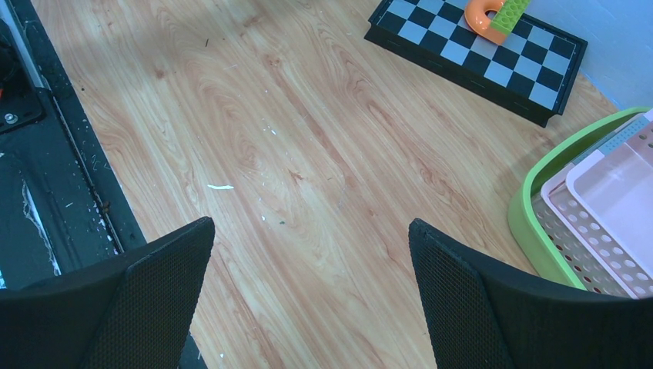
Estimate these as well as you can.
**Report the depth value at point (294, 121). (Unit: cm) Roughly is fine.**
~48 centimetres.

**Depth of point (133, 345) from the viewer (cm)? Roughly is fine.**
~9 centimetres.

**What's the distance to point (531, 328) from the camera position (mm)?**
~61 millimetres.

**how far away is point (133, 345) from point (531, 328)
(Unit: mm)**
~95 millimetres.

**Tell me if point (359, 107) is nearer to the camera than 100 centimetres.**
Yes.

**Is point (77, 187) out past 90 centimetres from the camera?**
No.

